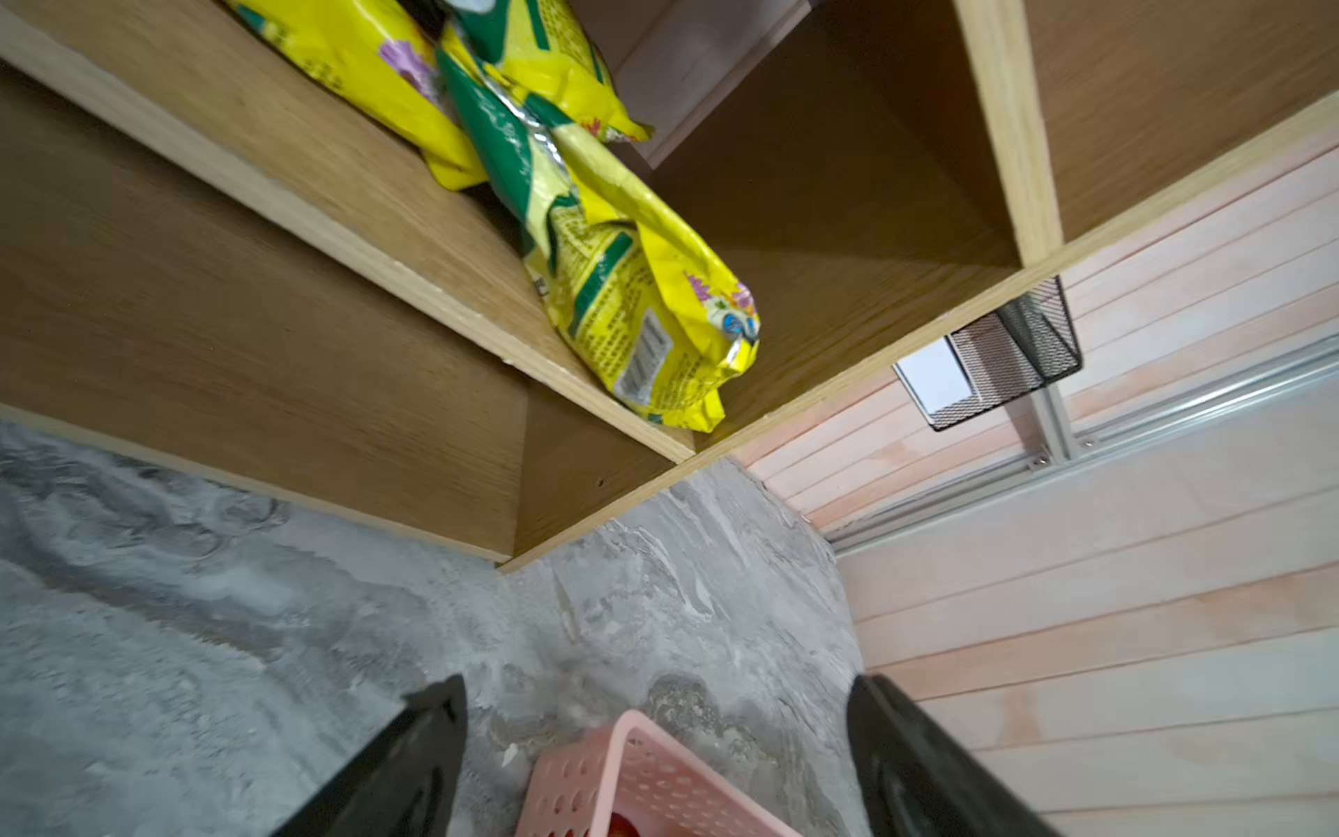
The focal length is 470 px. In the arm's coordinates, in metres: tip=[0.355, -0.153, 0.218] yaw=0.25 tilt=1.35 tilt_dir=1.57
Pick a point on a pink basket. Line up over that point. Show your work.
Pink basket: at (579, 786)
Where the gripper would land: (290, 804)
Gap right in the image: about 0.101 m
Gap up in the image: about 0.010 m
Image right, in the arm's axes = (cos(yaw), sin(yaw)) = (cos(0.25), sin(0.25)) = (0.969, 0.247)
Image up, in the arm's axes = (-sin(yaw), cos(yaw)) = (-0.247, 0.969)
Move = gap right * image right + gap up * image up = 0.101 * (0.969, 0.247) + 0.010 * (-0.247, 0.969) = (0.095, 0.035) m
Target = tip + move = (0.355, -0.153) + (0.095, 0.035) = (0.450, -0.118) m
Distance to move = sqrt(0.095^2 + 0.035^2) = 0.101 m
Lined up to begin with (within 0.02 m)? 0.101 >= 0.02, so no
